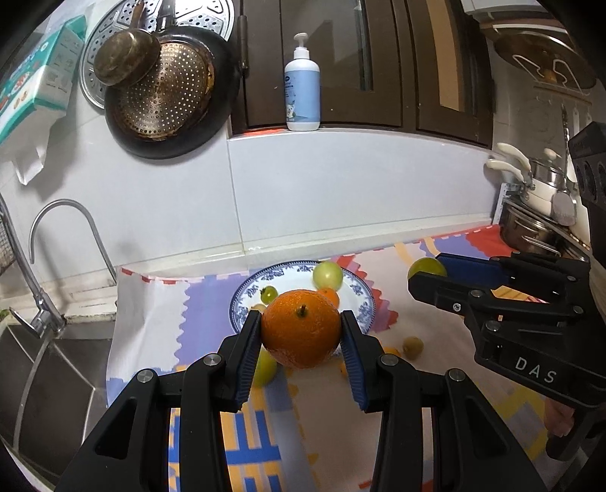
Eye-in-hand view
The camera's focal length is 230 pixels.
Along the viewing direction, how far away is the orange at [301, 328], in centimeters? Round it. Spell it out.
Ten centimetres.
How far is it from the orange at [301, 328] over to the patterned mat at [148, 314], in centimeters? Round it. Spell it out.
Thirty-seven centimetres.
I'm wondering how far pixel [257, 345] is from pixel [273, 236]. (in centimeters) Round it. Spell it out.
Thirty-three centimetres.
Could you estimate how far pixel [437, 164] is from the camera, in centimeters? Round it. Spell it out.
Forty-two centimetres.
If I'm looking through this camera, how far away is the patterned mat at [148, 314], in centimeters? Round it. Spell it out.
Thirty-four centimetres.
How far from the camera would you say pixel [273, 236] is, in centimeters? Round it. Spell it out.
Forty-two centimetres.
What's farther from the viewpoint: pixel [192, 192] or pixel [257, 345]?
Pixel [192, 192].
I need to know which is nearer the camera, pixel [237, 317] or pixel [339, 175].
Pixel [237, 317].
